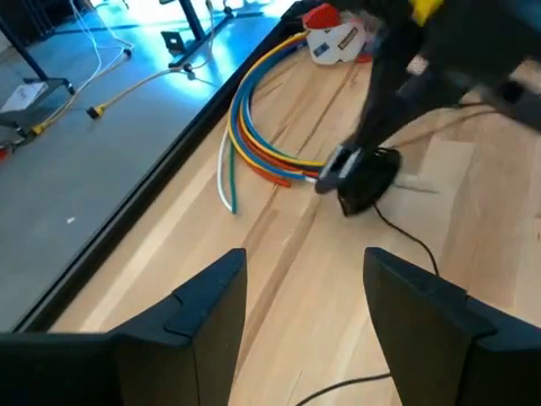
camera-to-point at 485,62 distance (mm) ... 189
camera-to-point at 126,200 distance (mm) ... 410
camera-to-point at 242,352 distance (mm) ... 278
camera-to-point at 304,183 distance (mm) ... 378
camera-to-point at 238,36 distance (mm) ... 2809
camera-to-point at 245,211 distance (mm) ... 377
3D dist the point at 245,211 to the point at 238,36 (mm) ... 2762
